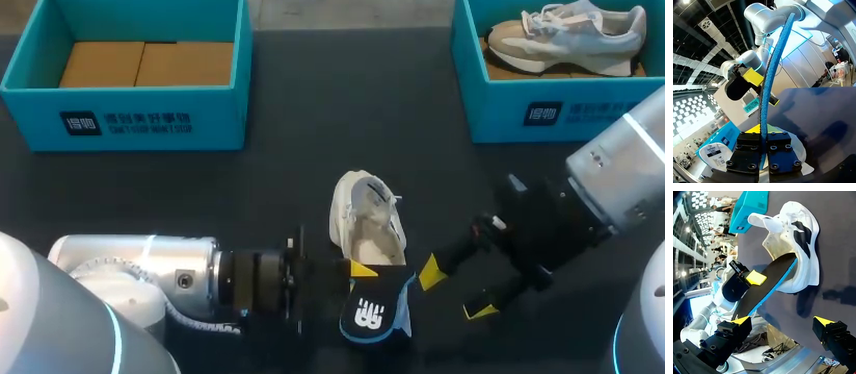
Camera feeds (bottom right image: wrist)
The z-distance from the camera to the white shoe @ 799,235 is 155mm.
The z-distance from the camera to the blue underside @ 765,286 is 148mm.
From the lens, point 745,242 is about 643mm away.
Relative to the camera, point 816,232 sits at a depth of 166mm.
